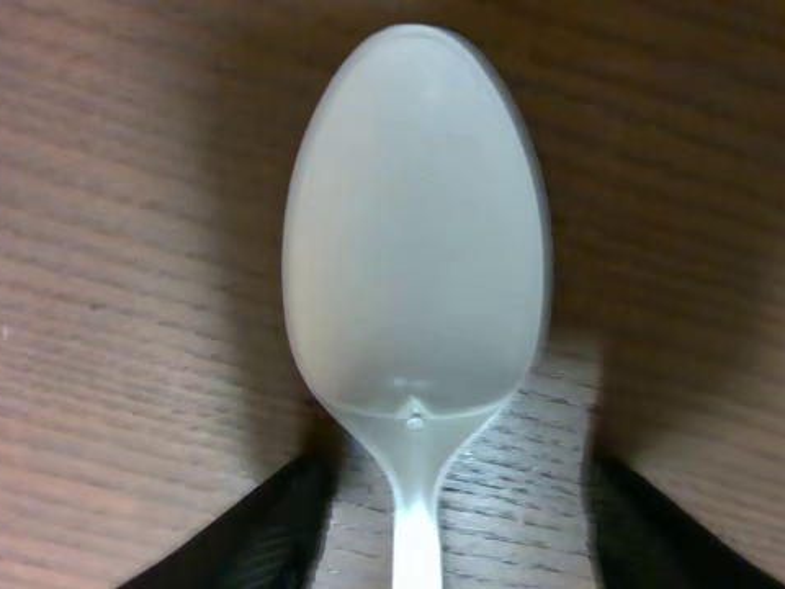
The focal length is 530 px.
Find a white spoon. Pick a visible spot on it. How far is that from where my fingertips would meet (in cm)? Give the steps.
Where the fingertips would meet: pixel (445, 483), depth ≈ 9.5 cm
White spoon: pixel (416, 231), depth ≈ 7.1 cm
Forward = object depth − fingertip depth = 7.1 − 9.5 = -2.4 cm
Right of the fingertips ≈ -0.4 cm
Down from the fingertips ≈ -4.2 cm
Straight-line distance = √(forward² + right² + down²) = √((-2.4)² + (-0.4)² + (-4.2)²) = 4.9 cm
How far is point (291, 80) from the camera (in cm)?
6.7
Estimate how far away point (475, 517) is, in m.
0.10
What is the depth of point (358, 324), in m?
0.07
